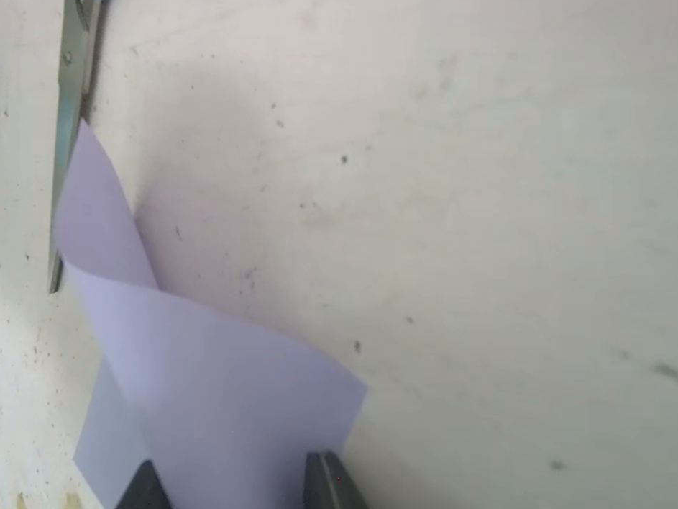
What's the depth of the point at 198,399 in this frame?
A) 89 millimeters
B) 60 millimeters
A) 89 millimeters
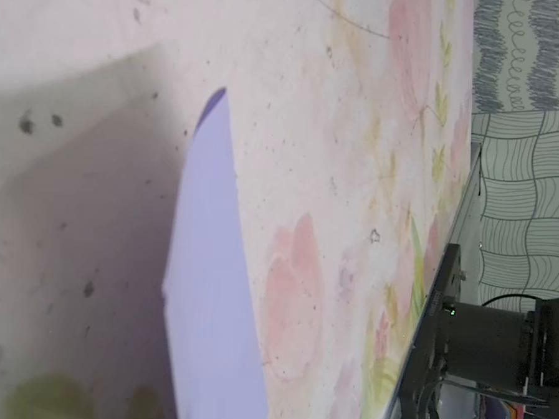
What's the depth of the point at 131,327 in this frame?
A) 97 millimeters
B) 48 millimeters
A) 97 millimeters
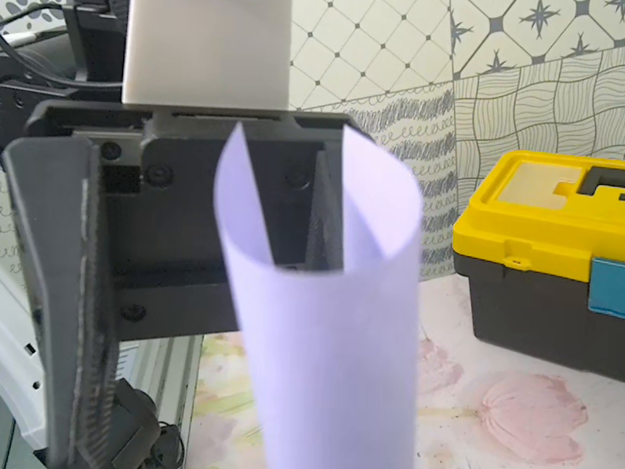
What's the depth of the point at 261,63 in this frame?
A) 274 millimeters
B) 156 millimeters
B) 156 millimeters
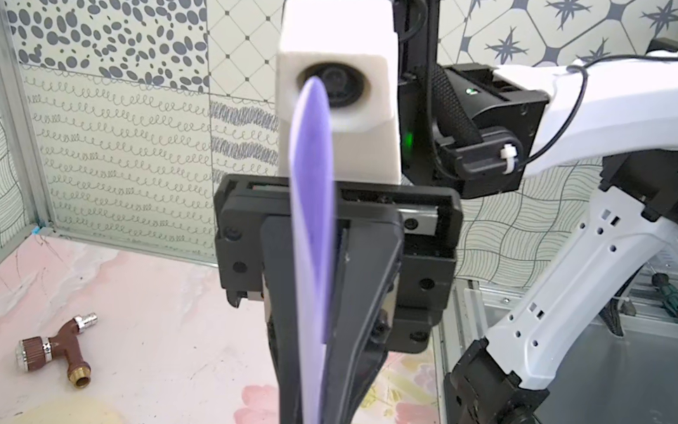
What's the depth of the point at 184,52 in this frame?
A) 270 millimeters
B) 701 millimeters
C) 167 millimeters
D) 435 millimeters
B) 701 millimeters
